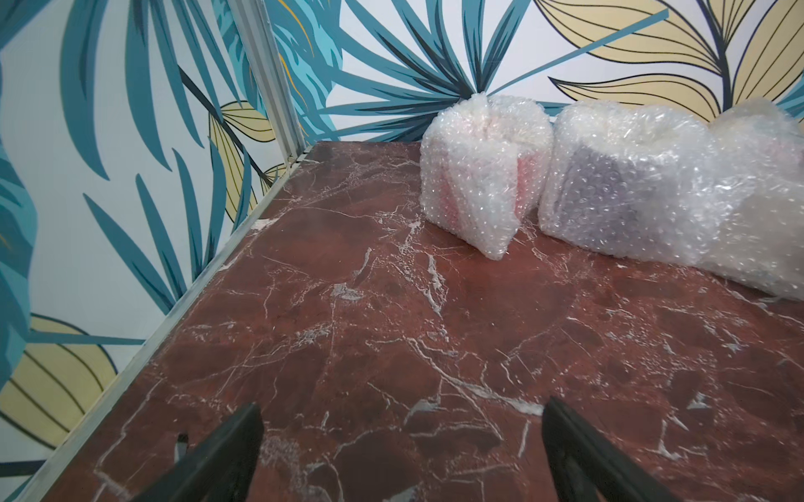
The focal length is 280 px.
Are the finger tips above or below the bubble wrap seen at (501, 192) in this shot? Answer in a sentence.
The finger tips appear below the bubble wrap seen at (501, 192) in the shot.
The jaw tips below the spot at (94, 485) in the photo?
No.
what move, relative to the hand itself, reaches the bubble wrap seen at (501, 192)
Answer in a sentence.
Reaching the bubble wrap seen at (501, 192) means the fingers travel 7.1 centimetres right, 3.2 centimetres up and 13.2 centimetres forward.
